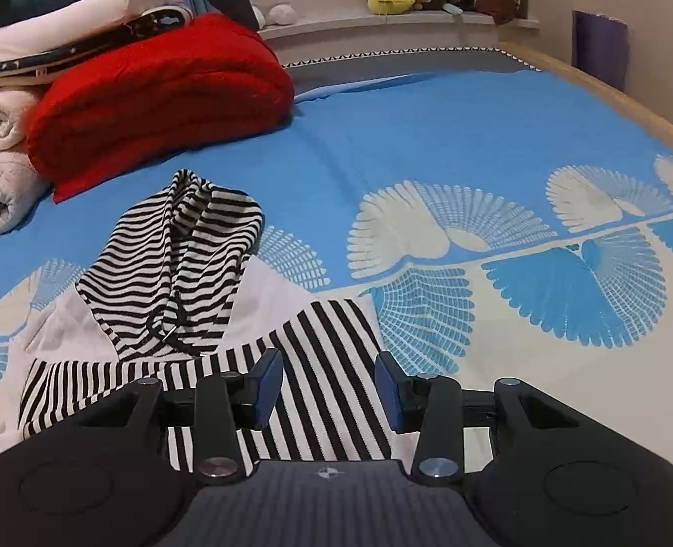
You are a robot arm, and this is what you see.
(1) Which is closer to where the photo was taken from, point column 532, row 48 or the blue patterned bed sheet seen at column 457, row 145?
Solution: blue patterned bed sheet seen at column 457, row 145
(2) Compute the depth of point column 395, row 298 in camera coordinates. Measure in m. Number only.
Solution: 0.37
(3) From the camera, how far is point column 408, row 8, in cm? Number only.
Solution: 100
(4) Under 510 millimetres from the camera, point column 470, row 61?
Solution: no
